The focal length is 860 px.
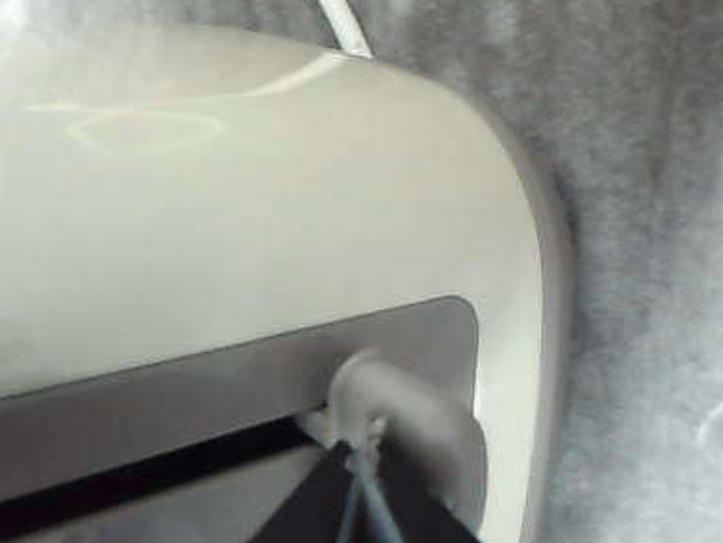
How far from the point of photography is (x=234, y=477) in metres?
0.141

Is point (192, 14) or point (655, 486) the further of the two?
point (192, 14)

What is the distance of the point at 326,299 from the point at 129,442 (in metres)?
0.040

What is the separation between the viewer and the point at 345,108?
0.565ft

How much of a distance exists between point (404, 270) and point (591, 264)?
6.4 cm

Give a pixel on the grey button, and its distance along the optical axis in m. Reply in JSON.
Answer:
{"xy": [406, 408], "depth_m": 0.132}

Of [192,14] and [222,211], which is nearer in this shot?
[222,211]

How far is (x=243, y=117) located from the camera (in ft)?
0.524

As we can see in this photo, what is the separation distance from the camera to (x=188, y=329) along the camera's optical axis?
0.430 feet

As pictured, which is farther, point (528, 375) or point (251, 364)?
point (528, 375)

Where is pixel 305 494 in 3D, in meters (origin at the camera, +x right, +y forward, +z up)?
(-0.007, 0.107, -0.028)

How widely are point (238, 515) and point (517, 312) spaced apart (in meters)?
0.070

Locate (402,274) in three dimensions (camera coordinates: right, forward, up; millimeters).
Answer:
(8, 157, -1)

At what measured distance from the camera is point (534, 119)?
0.685 feet

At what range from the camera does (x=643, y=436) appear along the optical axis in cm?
19.8

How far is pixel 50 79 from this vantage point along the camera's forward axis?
17.5 cm

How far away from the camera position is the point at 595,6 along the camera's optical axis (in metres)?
0.190

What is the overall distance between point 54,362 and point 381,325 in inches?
2.26
